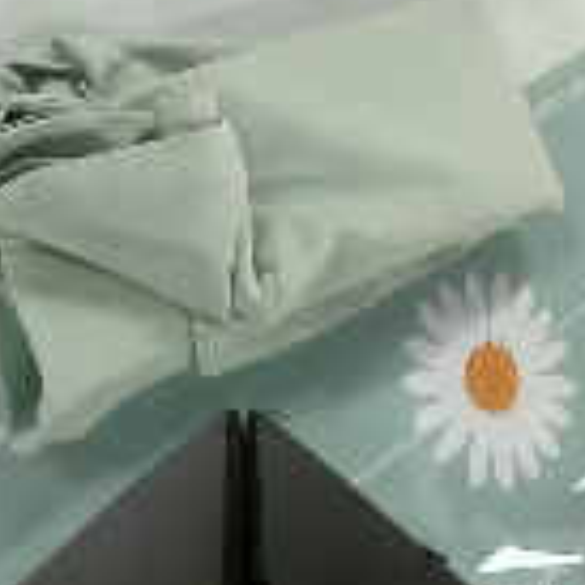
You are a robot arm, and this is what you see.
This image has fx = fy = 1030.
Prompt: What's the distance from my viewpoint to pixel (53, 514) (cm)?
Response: Roughly 43.1 cm

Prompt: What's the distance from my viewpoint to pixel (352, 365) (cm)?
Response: Roughly 52.1 cm

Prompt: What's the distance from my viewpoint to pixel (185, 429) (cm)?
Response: Roughly 46.8 cm

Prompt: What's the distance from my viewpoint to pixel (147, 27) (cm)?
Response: Roughly 48.6 cm

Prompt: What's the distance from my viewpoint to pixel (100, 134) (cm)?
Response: Roughly 43.7 cm

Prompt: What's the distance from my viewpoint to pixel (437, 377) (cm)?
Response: Roughly 54.8 cm

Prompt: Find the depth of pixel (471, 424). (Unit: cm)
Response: Roughly 55.4 cm

